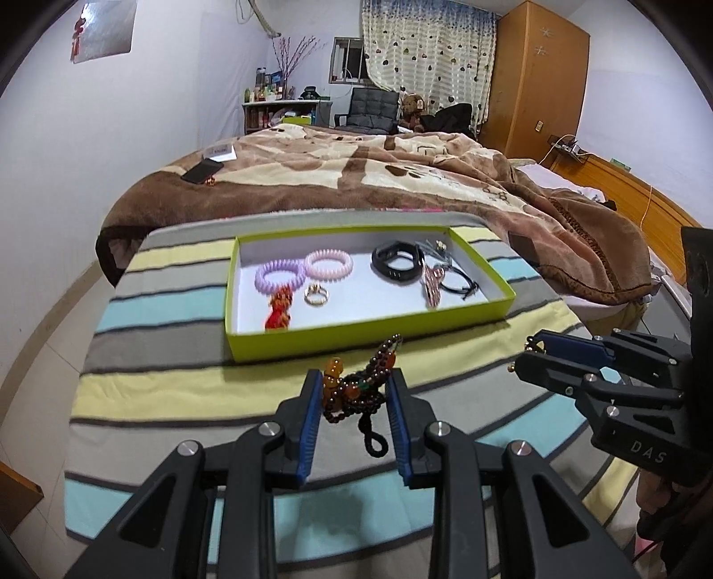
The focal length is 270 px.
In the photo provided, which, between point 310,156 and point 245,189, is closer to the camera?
point 245,189

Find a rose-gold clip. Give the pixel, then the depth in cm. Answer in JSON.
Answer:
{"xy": [432, 285], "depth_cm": 29.3}

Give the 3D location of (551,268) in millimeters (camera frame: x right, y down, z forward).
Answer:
(481, -92, 536)

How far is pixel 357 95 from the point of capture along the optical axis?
1.992 meters

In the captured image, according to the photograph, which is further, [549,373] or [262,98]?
[262,98]

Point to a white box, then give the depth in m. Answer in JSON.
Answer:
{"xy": [219, 152], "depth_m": 0.771}

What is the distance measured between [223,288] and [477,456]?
27.1cm

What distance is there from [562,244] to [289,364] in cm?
80.9

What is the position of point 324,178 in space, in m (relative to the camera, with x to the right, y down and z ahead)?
(-0.084, -0.369, 0.731)

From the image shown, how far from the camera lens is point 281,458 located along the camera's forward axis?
0.070 metres

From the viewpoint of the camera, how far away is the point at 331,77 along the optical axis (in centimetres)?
198.4

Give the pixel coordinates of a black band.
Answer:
(398, 263)

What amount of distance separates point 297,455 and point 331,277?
0.751 feet

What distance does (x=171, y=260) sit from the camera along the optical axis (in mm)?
294

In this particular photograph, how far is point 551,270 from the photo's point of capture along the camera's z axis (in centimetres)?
53.2

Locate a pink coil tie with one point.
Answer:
(329, 264)

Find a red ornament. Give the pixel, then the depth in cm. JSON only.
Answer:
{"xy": [279, 312], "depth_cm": 23.4}

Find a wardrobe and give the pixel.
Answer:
(538, 76)

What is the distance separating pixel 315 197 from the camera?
58.1 cm

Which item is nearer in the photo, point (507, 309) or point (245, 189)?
point (507, 309)

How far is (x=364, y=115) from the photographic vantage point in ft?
6.767

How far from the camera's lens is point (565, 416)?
18.4 centimetres

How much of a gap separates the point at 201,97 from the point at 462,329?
2.211 meters
